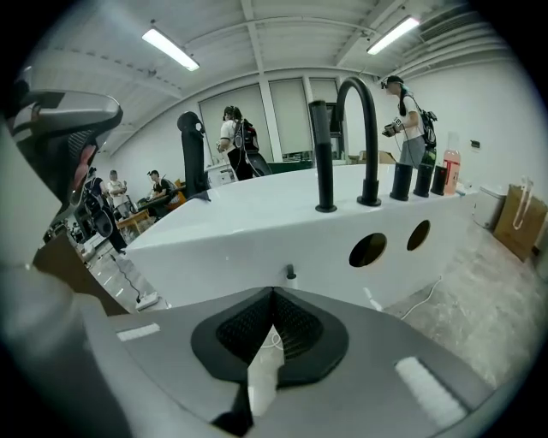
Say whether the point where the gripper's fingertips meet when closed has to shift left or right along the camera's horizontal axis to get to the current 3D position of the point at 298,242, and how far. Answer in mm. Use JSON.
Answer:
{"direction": "right", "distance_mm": 53}

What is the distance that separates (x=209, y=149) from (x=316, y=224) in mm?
3498

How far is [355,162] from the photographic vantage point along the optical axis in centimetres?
228.7

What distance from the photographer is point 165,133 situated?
2.343 meters

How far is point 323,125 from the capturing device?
16.1cm

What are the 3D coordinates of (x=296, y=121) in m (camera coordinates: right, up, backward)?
(0.534, 2.316, -2.485)

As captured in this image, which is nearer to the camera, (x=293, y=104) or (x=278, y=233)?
(x=278, y=233)

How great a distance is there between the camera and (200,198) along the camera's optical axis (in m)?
0.694

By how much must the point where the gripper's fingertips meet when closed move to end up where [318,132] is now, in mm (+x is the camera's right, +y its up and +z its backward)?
(77, 191, -62)

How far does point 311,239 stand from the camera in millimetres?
231

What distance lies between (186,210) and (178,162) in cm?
335.9

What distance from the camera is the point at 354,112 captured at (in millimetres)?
2115

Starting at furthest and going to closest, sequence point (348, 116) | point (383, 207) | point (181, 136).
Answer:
point (348, 116) → point (181, 136) → point (383, 207)

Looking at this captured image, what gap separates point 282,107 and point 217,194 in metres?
2.938

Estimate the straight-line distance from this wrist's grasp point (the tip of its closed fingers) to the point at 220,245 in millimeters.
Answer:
166

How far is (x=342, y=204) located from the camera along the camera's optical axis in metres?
0.252

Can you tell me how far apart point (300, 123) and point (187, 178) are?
115.02 inches

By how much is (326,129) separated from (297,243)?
200mm

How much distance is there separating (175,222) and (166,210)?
3.015 m

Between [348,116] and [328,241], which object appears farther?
[348,116]

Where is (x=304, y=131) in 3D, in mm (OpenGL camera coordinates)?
(721, 2110, -2589)

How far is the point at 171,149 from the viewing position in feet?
8.398

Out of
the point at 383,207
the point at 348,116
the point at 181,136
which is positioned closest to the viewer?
the point at 383,207

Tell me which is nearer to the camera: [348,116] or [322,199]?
[322,199]

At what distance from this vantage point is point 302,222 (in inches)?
8.70

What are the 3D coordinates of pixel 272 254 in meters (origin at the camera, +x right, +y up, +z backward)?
(-0.001, -0.063, -0.245)
